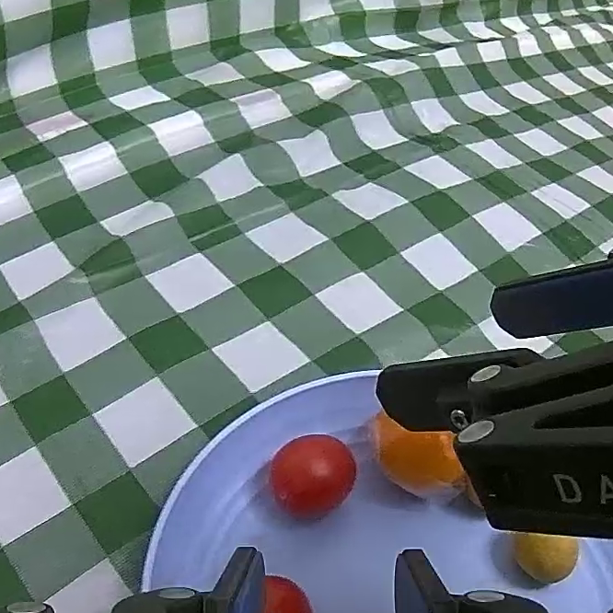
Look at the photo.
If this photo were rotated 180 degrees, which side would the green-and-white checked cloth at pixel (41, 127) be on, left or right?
Right.

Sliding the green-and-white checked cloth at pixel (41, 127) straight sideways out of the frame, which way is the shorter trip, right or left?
Left.

